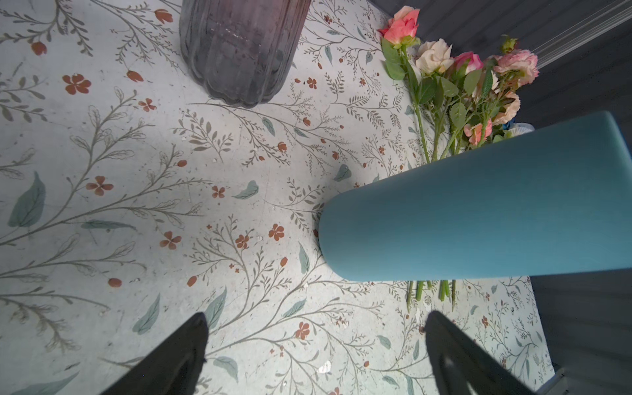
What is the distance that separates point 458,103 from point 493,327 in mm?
392

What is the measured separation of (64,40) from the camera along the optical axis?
17.5 cm

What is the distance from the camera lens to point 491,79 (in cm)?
44.6

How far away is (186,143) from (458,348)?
9.11 inches

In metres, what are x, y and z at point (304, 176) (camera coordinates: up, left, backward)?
(0.023, 0.013, -0.264)

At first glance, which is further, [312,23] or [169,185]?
[312,23]

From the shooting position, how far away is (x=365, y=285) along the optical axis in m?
0.274

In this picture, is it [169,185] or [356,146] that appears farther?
[356,146]

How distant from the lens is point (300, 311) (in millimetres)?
224

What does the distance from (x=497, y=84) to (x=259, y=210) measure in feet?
1.786

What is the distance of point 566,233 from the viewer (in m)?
0.099

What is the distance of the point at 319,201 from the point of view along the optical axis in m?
0.266

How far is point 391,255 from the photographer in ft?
0.568

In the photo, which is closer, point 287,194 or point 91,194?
point 91,194

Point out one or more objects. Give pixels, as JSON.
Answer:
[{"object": "red ribbed glass vase", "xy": [239, 47]}]

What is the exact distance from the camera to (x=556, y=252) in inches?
4.17

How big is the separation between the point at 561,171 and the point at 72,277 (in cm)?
28.4

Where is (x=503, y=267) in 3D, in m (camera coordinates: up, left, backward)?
(-0.038, -0.108, -0.128)
